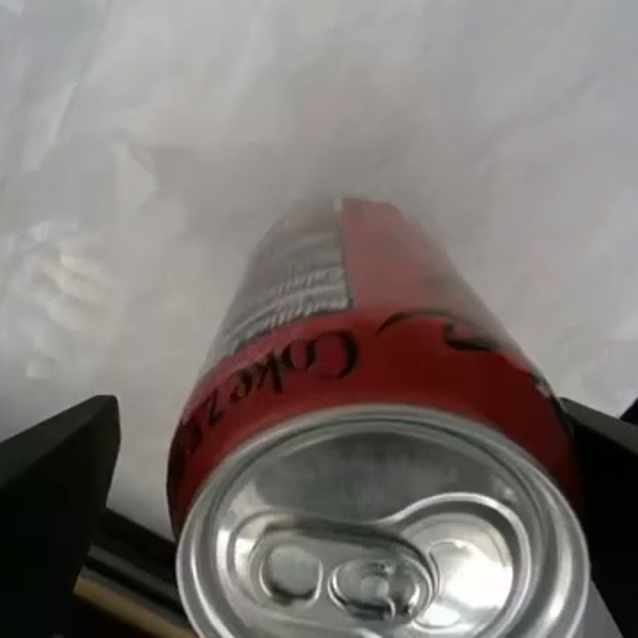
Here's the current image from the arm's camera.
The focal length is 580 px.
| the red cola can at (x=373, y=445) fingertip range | 1.6 inches |
